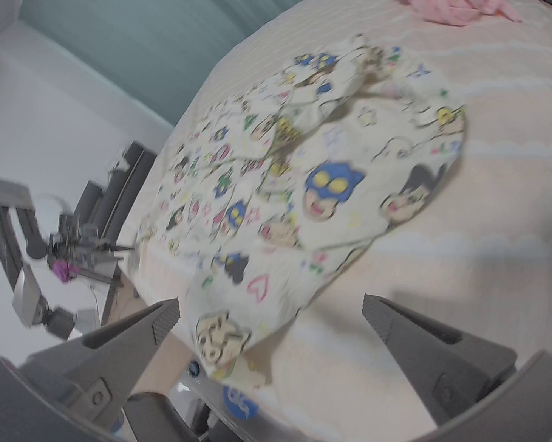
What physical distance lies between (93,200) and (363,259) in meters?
2.324

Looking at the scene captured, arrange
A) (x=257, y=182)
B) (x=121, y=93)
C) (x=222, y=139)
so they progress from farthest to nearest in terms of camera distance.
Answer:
(x=121, y=93) > (x=222, y=139) > (x=257, y=182)

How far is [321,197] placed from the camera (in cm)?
16.6

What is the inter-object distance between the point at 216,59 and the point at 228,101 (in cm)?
134.5

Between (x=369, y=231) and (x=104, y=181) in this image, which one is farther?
(x=104, y=181)

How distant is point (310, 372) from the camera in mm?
130

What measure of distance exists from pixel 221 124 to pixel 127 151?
2.076 m

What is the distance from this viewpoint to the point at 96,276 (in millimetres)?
1603

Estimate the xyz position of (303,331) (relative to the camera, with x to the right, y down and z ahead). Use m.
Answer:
(0.023, 0.088, 0.146)

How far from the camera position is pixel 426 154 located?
13.4 cm

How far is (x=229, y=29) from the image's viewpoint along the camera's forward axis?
1.017m

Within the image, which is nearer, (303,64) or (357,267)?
(357,267)

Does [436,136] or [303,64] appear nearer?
[436,136]

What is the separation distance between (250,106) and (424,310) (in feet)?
1.394

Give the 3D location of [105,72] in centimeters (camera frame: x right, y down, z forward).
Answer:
(-189.8, -161.2, 132.4)

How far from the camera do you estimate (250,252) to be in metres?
0.202

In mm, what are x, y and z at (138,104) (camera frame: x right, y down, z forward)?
(-1632, -1347, 1744)

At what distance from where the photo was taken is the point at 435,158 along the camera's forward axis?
12.8 cm

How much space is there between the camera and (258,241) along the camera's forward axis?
0.676 ft

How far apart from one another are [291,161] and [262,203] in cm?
6.2

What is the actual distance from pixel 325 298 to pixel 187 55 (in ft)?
6.540

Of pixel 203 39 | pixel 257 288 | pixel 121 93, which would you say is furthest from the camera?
pixel 121 93

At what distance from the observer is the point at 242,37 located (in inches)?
42.38
